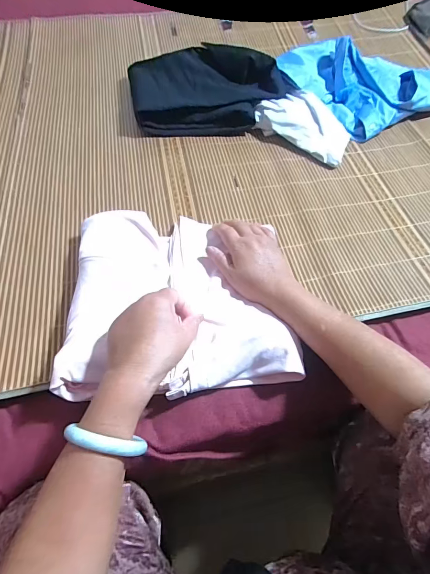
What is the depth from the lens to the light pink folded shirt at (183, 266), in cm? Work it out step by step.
Edges: (50, 373), (305, 372)
Physical span across the line of sight ≈ 34.0 cm
Span in pixels = √((305 − 50)² + (373 − 372)²) = 255 px
Focal length ≈ 350 px
Depth = focal length × physical span ÷ span in pixels = 350 × 34.0 ÷ 255 = 46.7 cm
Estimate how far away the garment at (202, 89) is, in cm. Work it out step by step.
Edges: (130, 93), (298, 87)
Physical span across the line of sight ≈ 35.1 cm
Span in pixels = √((298 − 130)² + (93 − 87)²) = 168 px
Depth = focal length × physical span ÷ span in pixels = 350 × 35.1 ÷ 168 = 73.1 cm
